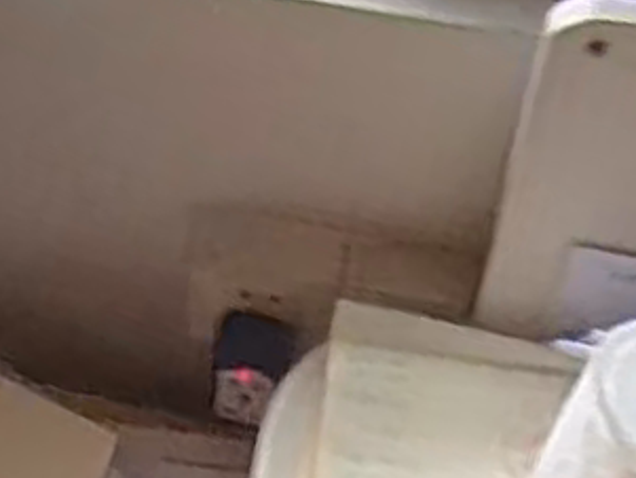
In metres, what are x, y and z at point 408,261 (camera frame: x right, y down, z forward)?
(0.049, 0.012, 0.707)

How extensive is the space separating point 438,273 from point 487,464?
0.114 m

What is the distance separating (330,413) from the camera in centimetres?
62.4

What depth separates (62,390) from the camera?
80.5 centimetres

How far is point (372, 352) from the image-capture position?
63.6 cm

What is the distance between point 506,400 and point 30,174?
32.2 centimetres

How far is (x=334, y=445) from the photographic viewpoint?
618 millimetres

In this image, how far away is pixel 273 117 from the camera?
737mm

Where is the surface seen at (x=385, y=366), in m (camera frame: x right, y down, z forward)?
(0.033, 0.063, 0.635)

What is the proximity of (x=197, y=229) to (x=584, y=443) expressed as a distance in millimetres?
309

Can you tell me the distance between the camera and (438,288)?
2.259ft

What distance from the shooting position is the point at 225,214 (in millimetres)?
764

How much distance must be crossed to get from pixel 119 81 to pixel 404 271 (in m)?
0.205

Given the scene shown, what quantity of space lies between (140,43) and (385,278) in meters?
0.199

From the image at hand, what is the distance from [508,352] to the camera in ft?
2.123

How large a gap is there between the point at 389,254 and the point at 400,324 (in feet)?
0.252

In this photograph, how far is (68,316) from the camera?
790 mm

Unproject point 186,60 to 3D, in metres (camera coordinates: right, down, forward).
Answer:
(-0.077, -0.105, 0.736)
